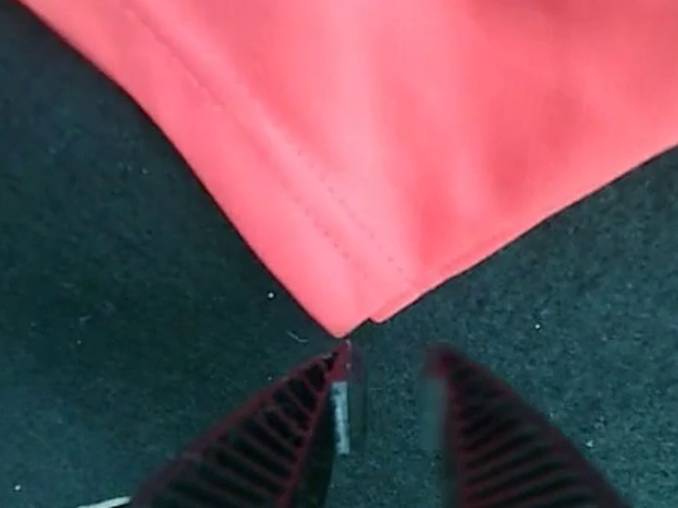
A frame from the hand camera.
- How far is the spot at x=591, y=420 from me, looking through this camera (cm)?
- roughly 15.2 centimeters
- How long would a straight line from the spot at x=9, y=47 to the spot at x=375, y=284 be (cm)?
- roughly 7.8 centimeters
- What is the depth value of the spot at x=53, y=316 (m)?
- roughly 0.157 meters
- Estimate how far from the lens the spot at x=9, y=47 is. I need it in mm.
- roughly 125 millimeters
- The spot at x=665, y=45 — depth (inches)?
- roughly 4.1 inches
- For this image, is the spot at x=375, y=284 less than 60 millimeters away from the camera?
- no
